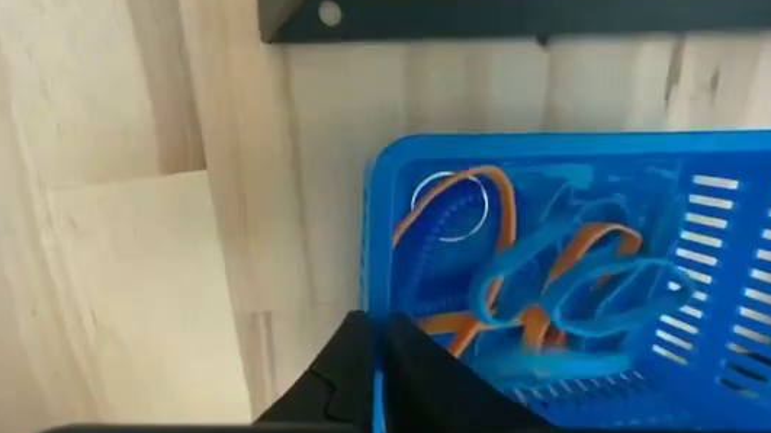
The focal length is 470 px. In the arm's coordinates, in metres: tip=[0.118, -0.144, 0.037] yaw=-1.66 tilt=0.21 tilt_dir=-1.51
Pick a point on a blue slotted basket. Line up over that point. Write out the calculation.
Blue slotted basket: at (603, 275)
Spot straight below the gripper: (336, 254)
Gap right in the image ≈ 0.096 m
Gap up in the image ≈ -0.010 m
Image right, in the arm's axes = (cos(yaw), sin(yaw)) = (cos(-1.66), sin(-1.66)) = (-0.089, -0.996)
Image up, in the arm's axes = (-sin(yaw), cos(yaw)) = (0.996, -0.089)
Move = gap right × image right + gap up × image up = 0.096 × (-0.089, -0.996) + (-0.010) × (0.996, -0.089) = (-0.019, -0.095) m
New position = tip + move = (0.118, -0.144) + (-0.019, -0.095) = (0.099, -0.239) m
Distance to move = √((-0.019)² + (-0.095)²) = 0.097 m
Lined up to begin with (within 0.02 m)? 0.097 ≥ 0.02, so no
